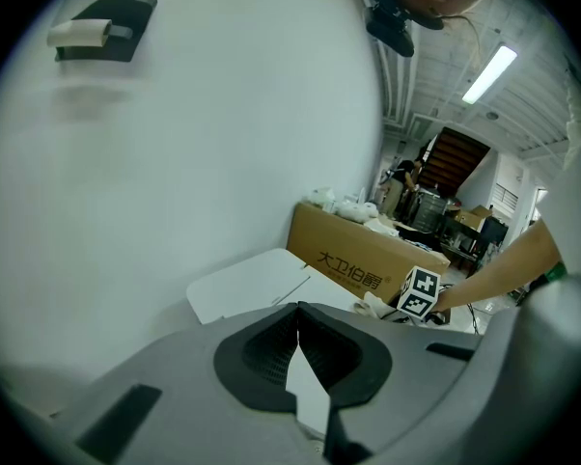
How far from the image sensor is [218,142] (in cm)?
34.0

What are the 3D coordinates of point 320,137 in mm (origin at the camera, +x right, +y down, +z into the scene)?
(176, -552, 749)

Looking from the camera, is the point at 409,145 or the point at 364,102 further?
the point at 409,145

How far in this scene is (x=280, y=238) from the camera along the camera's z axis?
81.2 cm

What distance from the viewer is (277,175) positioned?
594 mm

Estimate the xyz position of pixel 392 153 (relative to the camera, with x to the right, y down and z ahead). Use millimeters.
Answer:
(2957, -2284, 3423)

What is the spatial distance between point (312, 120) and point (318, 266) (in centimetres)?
77.5

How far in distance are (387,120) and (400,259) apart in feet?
11.49

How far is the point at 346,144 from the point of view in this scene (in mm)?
1110

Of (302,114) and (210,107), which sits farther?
(302,114)

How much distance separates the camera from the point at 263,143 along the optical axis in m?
0.47

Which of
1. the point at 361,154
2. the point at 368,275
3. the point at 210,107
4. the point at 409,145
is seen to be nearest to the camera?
the point at 210,107

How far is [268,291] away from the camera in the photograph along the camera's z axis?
39.3cm

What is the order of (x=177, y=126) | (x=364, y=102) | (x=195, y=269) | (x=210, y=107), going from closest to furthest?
(x=177, y=126) → (x=210, y=107) → (x=195, y=269) → (x=364, y=102)

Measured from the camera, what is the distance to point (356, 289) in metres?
0.69

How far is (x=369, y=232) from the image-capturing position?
0.60 m

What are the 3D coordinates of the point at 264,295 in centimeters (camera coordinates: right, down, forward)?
(-7.0, 17.3, 37.8)

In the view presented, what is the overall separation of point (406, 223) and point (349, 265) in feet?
10.78

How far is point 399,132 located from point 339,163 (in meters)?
3.45

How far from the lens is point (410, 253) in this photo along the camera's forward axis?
518 mm

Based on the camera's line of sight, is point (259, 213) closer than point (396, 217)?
Yes

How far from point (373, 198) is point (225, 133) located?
14.866 feet

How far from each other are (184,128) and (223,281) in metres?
0.41
